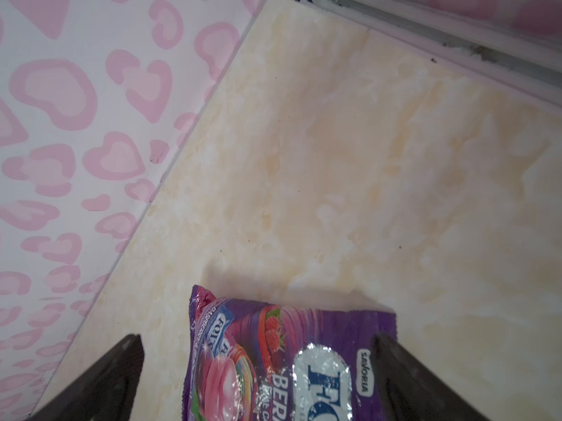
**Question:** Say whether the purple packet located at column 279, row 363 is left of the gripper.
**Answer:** no

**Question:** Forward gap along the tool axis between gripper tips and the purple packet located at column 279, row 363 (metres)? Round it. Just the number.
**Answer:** 0.04

